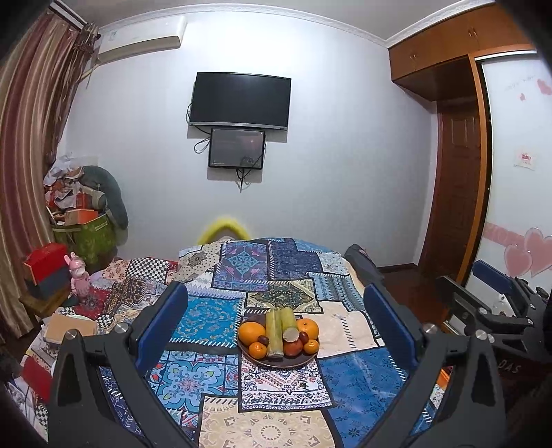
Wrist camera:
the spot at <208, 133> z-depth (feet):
4.7
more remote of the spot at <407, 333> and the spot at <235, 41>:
spot at <235, 41>
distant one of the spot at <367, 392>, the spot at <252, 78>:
spot at <252, 78>
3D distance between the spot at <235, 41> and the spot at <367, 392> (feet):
7.0
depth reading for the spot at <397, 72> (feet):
4.7
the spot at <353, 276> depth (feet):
2.8
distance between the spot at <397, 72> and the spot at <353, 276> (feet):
6.6
